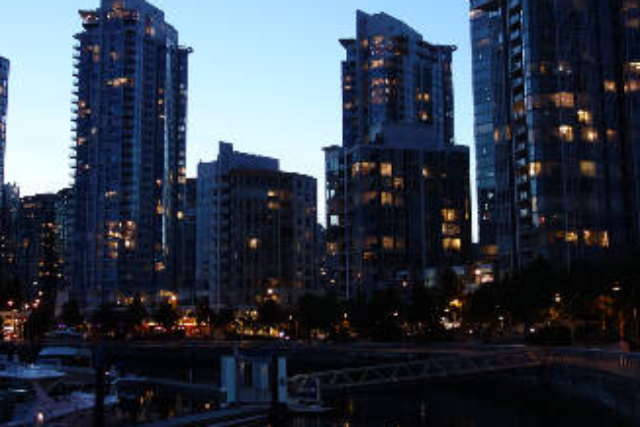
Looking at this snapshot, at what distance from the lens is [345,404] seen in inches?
3044

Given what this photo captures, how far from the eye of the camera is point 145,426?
50337 millimetres

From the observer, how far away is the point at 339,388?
77.0 m

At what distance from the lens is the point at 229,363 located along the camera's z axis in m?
71.3

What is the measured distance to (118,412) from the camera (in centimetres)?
7077

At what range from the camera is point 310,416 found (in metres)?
66.0

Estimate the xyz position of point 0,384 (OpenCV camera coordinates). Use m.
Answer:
(-17.23, 9.25, 50.27)

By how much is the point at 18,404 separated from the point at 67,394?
7.92m

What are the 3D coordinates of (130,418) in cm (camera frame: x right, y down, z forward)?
(-1348, 1447, 6666)

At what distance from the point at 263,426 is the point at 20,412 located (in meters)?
18.9

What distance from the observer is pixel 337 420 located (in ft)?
212

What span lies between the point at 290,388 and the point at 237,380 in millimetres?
4437

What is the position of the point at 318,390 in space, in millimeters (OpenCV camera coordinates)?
(-221, 13231, 71299)

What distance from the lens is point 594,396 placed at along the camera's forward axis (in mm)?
63972

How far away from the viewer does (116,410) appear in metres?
71.8
